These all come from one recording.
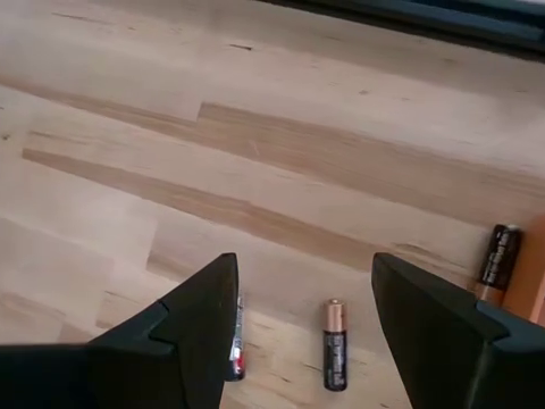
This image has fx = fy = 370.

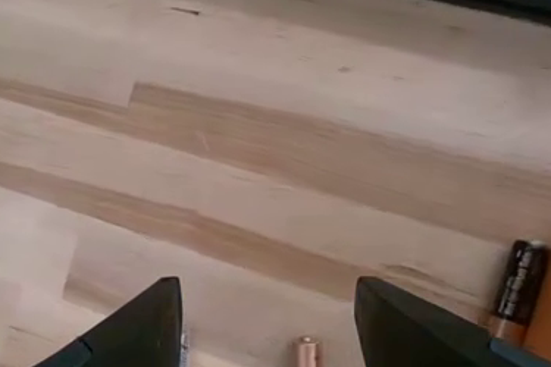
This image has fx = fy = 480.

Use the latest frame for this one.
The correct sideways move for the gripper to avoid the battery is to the left.
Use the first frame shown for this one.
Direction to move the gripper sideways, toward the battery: right.
